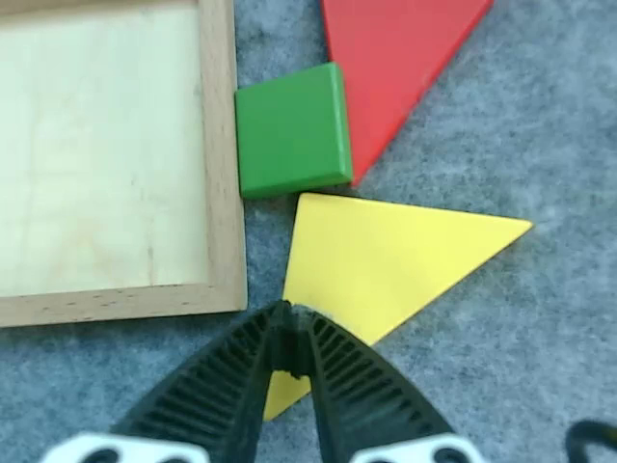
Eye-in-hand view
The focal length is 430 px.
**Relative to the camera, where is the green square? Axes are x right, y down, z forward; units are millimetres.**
(-8, -31, 132)

